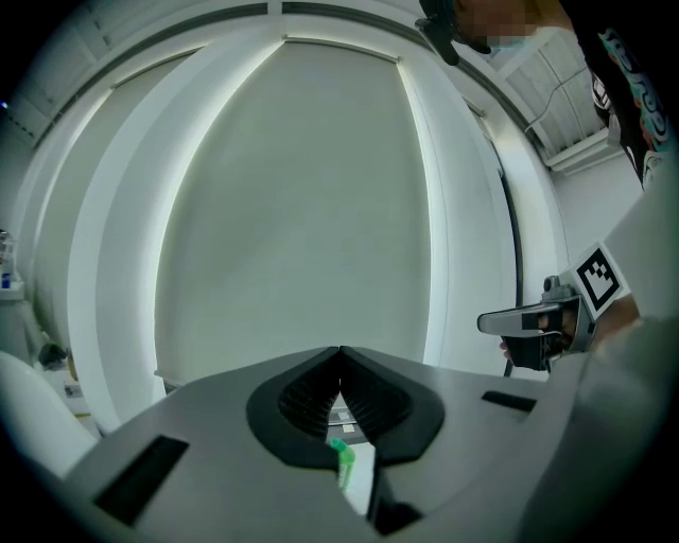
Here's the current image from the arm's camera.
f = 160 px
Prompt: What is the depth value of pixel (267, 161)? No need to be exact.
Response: Depth: 368 mm.

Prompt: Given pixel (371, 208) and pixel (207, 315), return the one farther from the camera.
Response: Pixel (371, 208).

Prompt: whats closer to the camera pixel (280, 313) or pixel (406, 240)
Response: Pixel (280, 313), it seems.

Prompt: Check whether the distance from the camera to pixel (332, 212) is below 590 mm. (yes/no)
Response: Yes.

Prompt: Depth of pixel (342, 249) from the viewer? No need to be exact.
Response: Maybe 397 mm.

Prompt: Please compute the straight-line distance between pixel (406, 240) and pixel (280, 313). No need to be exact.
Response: roughly 389 mm

